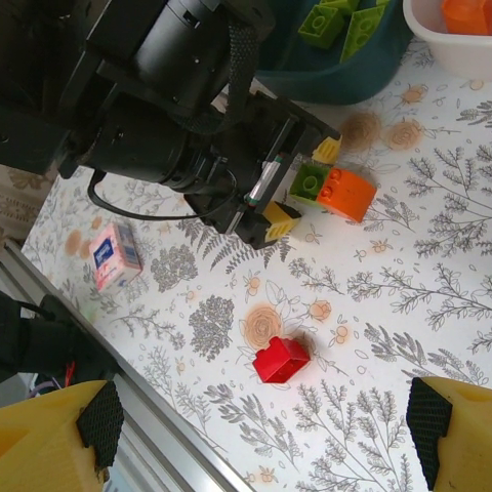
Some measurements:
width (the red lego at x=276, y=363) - 1.6 in
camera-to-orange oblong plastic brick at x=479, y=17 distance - 11.5 in
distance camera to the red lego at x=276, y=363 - 12.0 in
